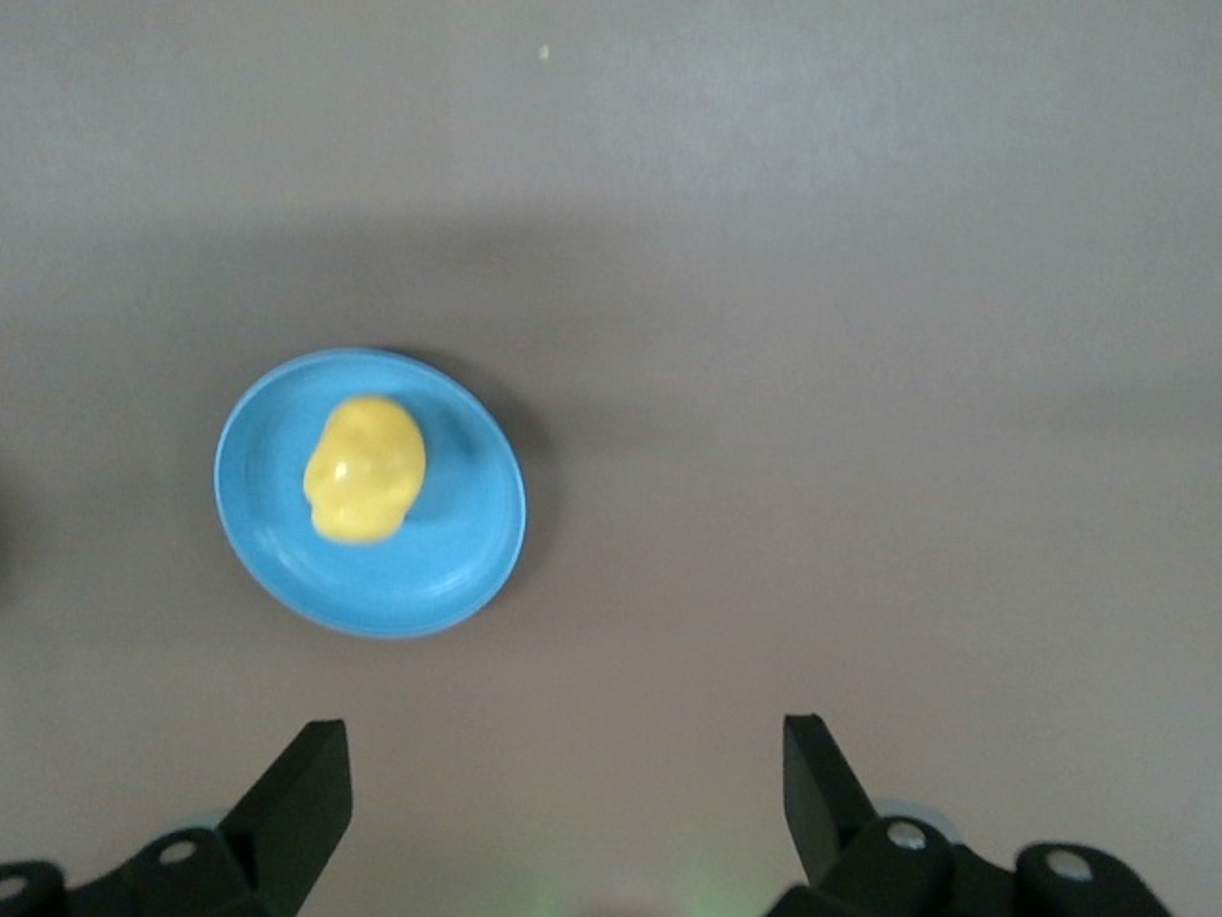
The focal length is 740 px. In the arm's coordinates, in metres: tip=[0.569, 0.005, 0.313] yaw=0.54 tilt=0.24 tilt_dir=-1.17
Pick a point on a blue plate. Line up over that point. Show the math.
Blue plate: at (413, 583)
Going straight down, the gripper lands at: (611, 377)
Gap right in the image ≈ -0.137 m
Gap up in the image ≈ -0.142 m
Image right, in the arm's axes = (cos(yaw), sin(yaw)) = (cos(0.54), sin(0.54)) = (0.858, 0.514)
Image up, in the arm's axes = (-sin(yaw), cos(yaw)) = (-0.514, 0.858)
Move = gap right · image right + gap up · image up = -0.137 · (0.858, 0.514) + (-0.142) · (-0.514, 0.858) = (-0.045, -0.192) m
New position = tip + move = (0.569, 0.005) + (-0.045, -0.192) = (0.524, -0.187) m
Distance to move = √((-0.045)² + (-0.192)²) = 0.197 m
Lined up before the move (within 0.02 m)? 0.197 ≥ 0.02, so no
